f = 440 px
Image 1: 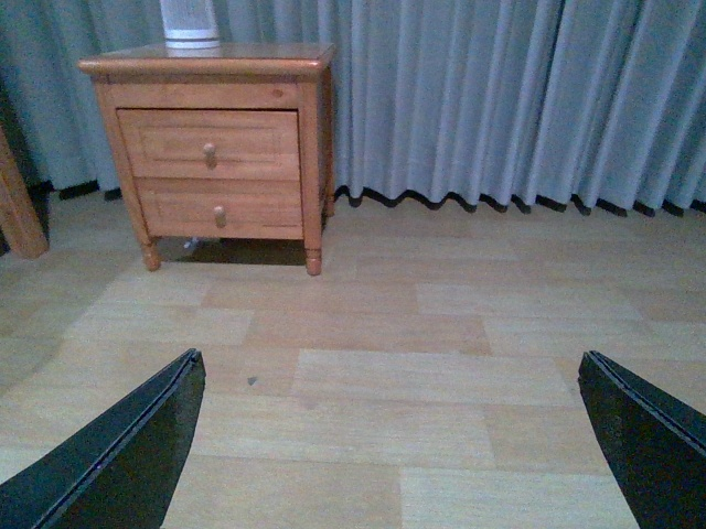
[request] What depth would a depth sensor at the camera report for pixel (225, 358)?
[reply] Around 862 mm
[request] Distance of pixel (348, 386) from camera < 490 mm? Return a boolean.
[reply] False
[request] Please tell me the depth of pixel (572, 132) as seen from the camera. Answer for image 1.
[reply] Around 1047 mm
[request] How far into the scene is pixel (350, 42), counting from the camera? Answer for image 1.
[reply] Around 1034 mm
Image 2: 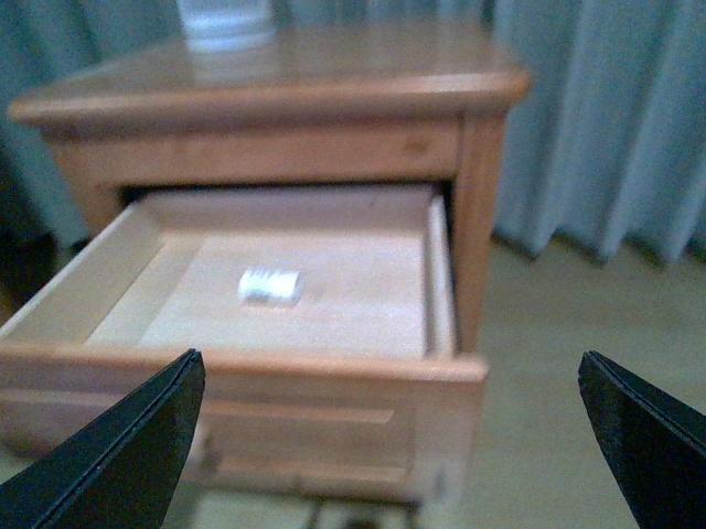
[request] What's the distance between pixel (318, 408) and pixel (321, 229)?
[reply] Around 254 mm
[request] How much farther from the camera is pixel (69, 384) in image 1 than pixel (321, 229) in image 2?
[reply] 303 mm
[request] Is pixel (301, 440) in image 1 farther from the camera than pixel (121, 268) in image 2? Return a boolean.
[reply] True
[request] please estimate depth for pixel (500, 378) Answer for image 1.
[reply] Around 831 mm
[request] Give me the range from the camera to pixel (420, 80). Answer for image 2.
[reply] Around 378 mm
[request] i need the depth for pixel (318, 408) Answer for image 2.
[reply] Around 283 mm
